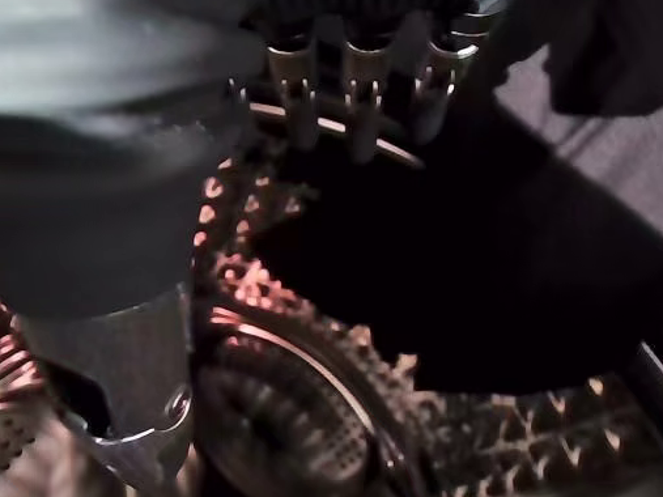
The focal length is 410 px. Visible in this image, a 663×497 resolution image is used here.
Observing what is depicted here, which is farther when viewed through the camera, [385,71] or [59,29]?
[385,71]

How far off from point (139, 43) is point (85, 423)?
7.9 cm

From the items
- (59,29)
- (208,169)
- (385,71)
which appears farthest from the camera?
(385,71)

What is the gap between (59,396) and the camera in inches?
3.23

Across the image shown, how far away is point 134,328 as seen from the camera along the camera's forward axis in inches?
2.90

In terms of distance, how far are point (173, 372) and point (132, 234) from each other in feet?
0.13

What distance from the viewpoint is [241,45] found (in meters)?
0.06

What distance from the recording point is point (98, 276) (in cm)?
6.4

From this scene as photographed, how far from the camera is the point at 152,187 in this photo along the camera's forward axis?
0.06 m

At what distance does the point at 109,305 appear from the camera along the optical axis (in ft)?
0.22

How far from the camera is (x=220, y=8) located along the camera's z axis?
51 millimetres

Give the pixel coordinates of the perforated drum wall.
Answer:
(9, 464)

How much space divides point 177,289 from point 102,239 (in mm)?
21

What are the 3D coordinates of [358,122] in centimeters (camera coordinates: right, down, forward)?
(1.0, -4.6, 15.3)

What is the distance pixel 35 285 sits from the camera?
0.206 feet

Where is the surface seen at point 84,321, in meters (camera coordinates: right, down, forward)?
(-0.043, 0.013, 0.069)

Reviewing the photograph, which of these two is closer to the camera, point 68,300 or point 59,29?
point 59,29
